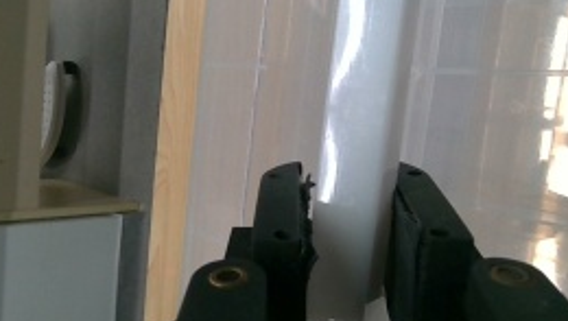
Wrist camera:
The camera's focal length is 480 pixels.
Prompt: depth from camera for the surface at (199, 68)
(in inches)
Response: Looks like 18.0 in.

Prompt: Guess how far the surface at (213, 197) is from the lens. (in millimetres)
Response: The surface at (213, 197) sits about 443 mm away.

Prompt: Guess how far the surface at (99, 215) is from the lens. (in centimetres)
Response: Around 144.6 cm.

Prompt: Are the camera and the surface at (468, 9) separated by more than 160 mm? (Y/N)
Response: Y.

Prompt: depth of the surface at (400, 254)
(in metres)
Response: Somewhere near 0.089 m.

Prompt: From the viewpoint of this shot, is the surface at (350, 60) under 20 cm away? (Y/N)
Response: Y.

